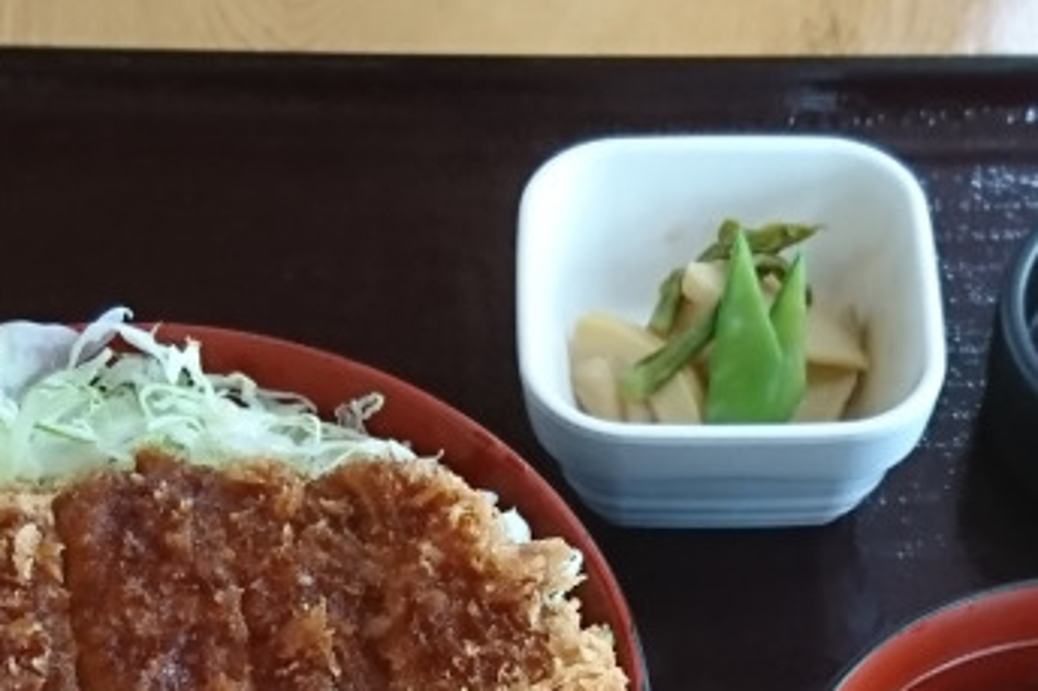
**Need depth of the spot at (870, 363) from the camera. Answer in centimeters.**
56.8 cm

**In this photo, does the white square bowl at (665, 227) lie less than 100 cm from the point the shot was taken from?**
yes

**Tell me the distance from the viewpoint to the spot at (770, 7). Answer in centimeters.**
67.2 cm

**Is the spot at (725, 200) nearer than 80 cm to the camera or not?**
yes

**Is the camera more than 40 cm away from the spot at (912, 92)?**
yes

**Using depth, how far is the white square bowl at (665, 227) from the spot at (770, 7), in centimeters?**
11.3 cm

